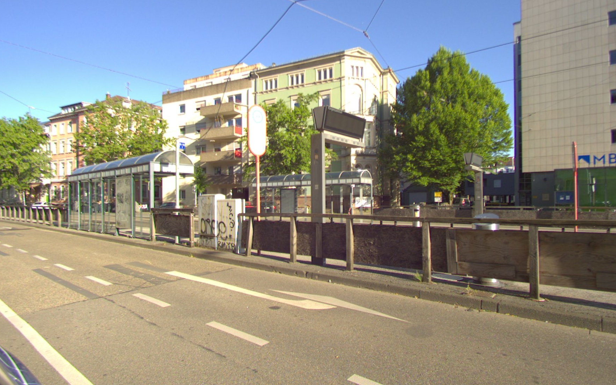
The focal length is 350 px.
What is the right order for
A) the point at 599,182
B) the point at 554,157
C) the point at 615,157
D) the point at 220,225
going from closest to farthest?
the point at 220,225 → the point at 599,182 → the point at 615,157 → the point at 554,157

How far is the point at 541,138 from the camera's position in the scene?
33.8m

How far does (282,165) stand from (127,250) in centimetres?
2317

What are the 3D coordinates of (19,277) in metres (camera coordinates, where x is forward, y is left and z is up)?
(6.62, 5.67, -1.63)

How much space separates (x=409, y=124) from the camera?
30.6 meters

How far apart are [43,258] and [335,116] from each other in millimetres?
8369

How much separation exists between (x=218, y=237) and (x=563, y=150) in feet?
115

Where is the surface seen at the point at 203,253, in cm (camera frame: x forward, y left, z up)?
(879, 266, -151)

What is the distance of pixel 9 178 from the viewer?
5463 cm

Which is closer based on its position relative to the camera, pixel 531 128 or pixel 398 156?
pixel 398 156

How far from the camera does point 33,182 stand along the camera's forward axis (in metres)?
53.1

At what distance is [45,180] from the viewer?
59.9m

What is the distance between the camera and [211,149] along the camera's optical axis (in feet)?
142

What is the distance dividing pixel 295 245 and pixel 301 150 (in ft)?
75.8

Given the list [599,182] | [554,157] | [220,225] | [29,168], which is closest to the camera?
[220,225]

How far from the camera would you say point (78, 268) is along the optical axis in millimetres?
7638

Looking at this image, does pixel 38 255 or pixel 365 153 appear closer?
pixel 38 255

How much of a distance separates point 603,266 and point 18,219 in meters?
30.2

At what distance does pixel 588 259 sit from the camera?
14.5ft

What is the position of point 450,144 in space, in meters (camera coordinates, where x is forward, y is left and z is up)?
(30.81, -12.30, 4.04)

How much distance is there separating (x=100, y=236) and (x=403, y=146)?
85.0 feet

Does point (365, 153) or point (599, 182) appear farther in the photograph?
point (365, 153)

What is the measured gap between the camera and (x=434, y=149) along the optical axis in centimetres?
2875
